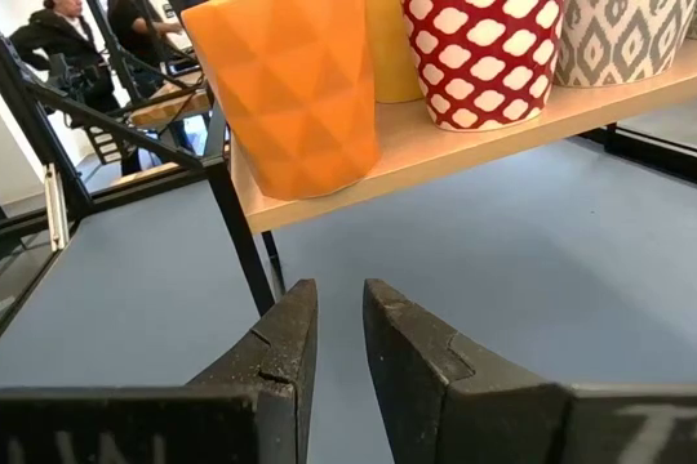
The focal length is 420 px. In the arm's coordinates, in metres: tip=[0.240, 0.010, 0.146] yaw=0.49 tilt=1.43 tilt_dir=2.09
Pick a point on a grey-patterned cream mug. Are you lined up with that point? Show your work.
Grey-patterned cream mug: at (621, 40)
Spot straight below the gripper: below the image
Error right in the image: about 0.167 m
Error up in the image: about 0.162 m
Image right, in the arm's axes = (cos(yaw), sin(yaw)) = (cos(0.49), sin(0.49)) = (0.882, 0.471)
Image up, in the arm's axes = (-sin(yaw), cos(yaw)) = (-0.471, 0.882)
Move = error right * image right + error up * image up = 0.167 * (0.882, 0.471) + 0.162 * (-0.471, 0.882) = (0.071, 0.222) m
New position = tip + move = (0.240, 0.010) + (0.071, 0.222) = (0.311, 0.232) m
Length of the move = sqrt(0.071^2 + 0.222^2) = 0.233 m
Lined up (within 0.02 m)? 0.233 >= 0.02, so no
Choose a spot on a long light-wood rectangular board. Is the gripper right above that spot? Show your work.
Long light-wood rectangular board: at (440, 160)
Spot straight below the gripper: below the image
Error right in the image: about 0.054 m
Error up in the image: about 0.122 m
Image right, in the arm's axes = (cos(yaw), sin(yaw)) = (cos(0.49), sin(0.49)) = (0.882, 0.471)
Image up, in the arm's axes = (-sin(yaw), cos(yaw)) = (-0.471, 0.882)
Move = error right * image right + error up * image up = 0.054 * (0.882, 0.471) + 0.122 * (-0.471, 0.882) = (-0.010, 0.133) m
New position = tip + move = (0.240, 0.010) + (-0.010, 0.133) = (0.230, 0.143) m
Length of the move = sqrt((-0.010)^2 + 0.133^2) = 0.133 m
Lined up (within 0.02 m)? 0.133 >= 0.02, so no
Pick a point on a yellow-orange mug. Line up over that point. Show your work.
Yellow-orange mug: at (389, 53)
Spot straight below the gripper: below the image
Error right in the image: about 0.053 m
Error up in the image: about 0.230 m
Image right, in the arm's axes = (cos(yaw), sin(yaw)) = (cos(0.49), sin(0.49)) = (0.882, 0.471)
Image up, in the arm's axes = (-sin(yaw), cos(yaw)) = (-0.471, 0.882)
Move = error right * image right + error up * image up = 0.053 * (0.882, 0.471) + 0.230 * (-0.471, 0.882) = (-0.062, 0.228) m
New position = tip + move = (0.240, 0.010) + (-0.062, 0.228) = (0.178, 0.238) m
Length of the move = sqrt((-0.062)^2 + 0.228^2) = 0.236 m
Lined up to begin with (within 0.02 m)? 0.236 >= 0.02, so no
